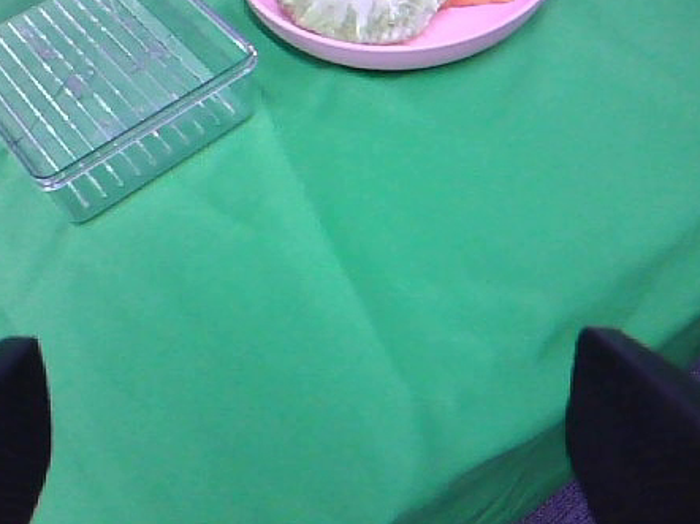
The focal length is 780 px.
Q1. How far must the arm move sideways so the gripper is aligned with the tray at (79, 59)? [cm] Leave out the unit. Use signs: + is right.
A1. -13.5

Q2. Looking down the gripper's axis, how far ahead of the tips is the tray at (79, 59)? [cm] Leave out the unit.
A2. 38.3

